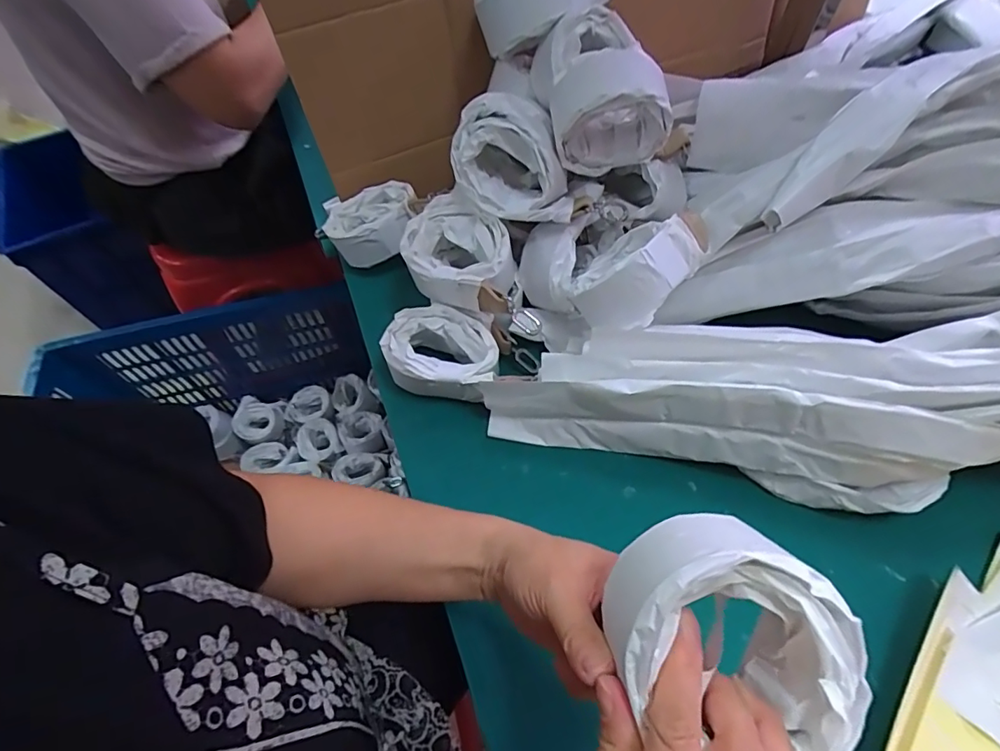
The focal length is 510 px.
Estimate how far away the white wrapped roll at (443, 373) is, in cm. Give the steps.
Edge pixels: (381, 351), (499, 351)
Real span ≈ 10.9 cm
Span in pixels = 499 - 381 = 118 px
Distance = focal length · real span / span in pixels = 510 · 10.9 / 118 = 47.1 cm
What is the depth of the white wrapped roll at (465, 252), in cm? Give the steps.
Edge pixels: (407, 224), (510, 289)
Real span ≈ 11.4 cm
Span in pixels = √((510 - 407)² + (289 - 224)²) = 122 px
Distance = focal length · real span / span in pixels = 510 · 11.4 / 122 = 47.7 cm
